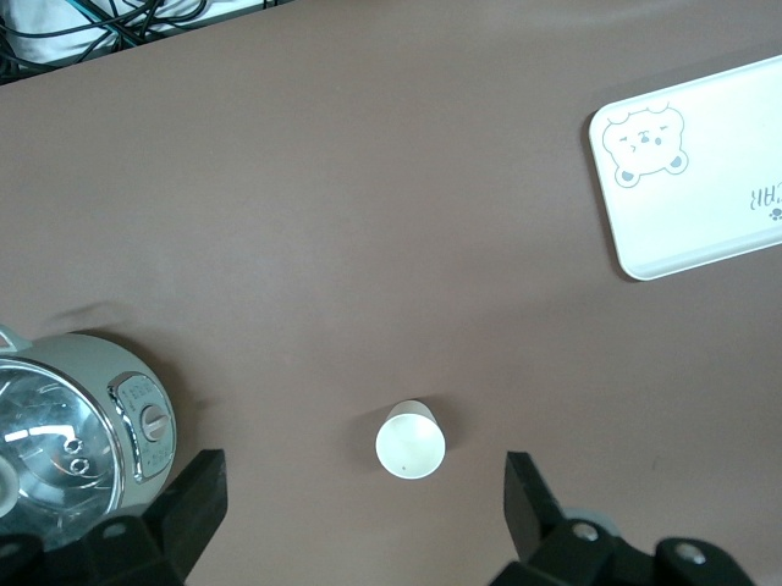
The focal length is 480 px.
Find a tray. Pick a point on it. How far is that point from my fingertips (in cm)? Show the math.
Where the fingertips would meet: pixel (365, 477), depth ≈ 16.4 cm
Tray: pixel (688, 153), depth ≈ 58.1 cm
Ahead = object depth - fingertip depth = 58.1 - 16.4 = 41.7 cm
Right of the fingertips ≈ 37.4 cm
Down from the fingertips ≈ -24.2 cm
Total distance = √(ahead² + right² + down²) = √(41.7² + 37.4² + (-24.2)²) = 61.0 cm
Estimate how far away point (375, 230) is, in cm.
59.5
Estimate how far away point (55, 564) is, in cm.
10.3
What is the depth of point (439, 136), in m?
0.585
